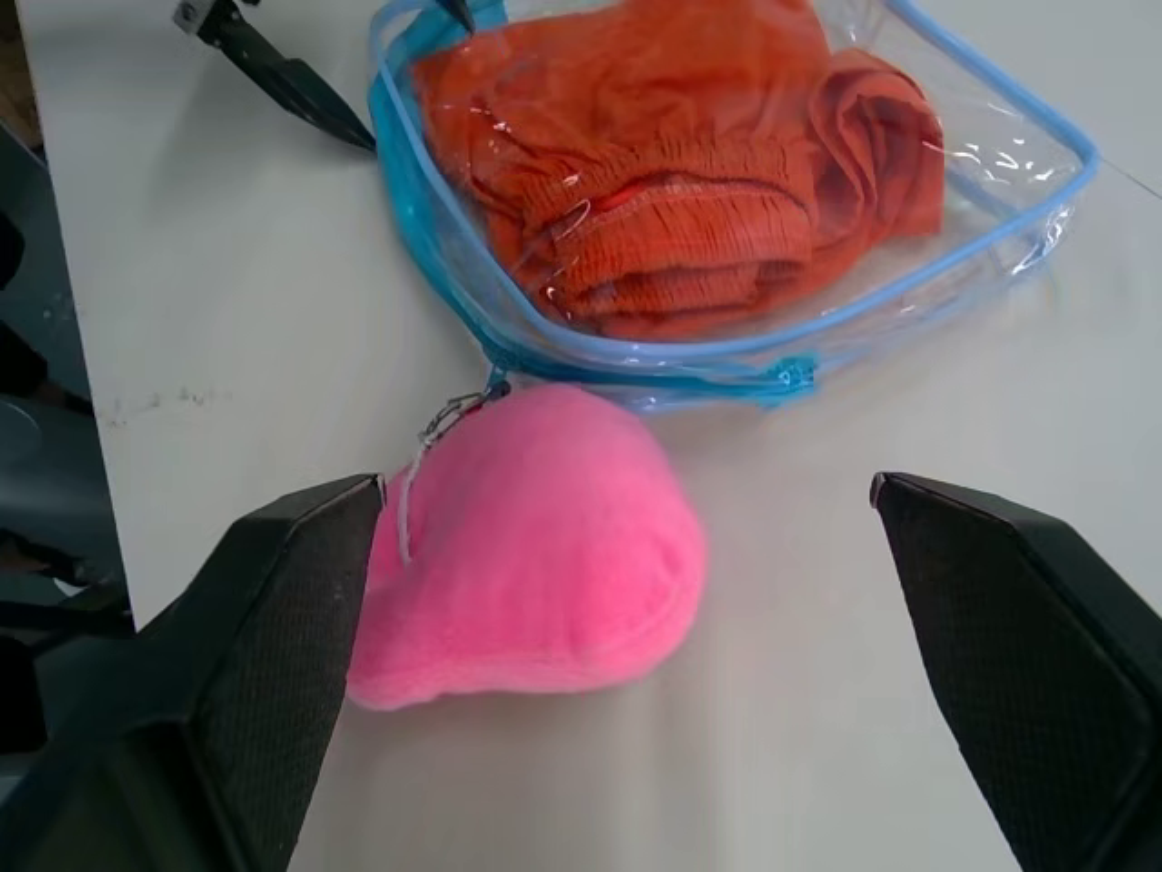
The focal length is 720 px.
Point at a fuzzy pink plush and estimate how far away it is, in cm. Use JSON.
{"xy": [554, 576], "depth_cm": 14.7}
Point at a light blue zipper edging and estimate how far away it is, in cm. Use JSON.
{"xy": [594, 349], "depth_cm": 19.7}
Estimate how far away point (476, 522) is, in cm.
16.1
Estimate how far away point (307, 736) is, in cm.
7.3
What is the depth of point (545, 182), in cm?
24.4
